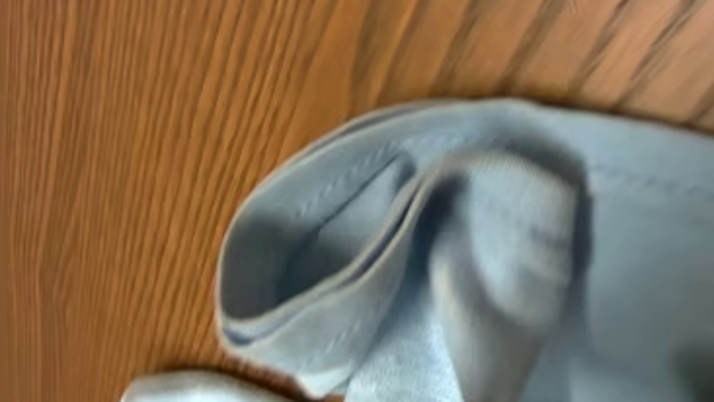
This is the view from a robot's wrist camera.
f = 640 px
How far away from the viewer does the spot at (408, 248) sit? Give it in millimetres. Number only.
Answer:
122
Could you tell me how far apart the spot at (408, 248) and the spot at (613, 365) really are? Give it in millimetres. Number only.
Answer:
44
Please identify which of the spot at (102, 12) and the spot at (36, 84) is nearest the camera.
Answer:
spot at (102, 12)
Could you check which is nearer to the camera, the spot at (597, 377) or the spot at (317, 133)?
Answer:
spot at (597, 377)
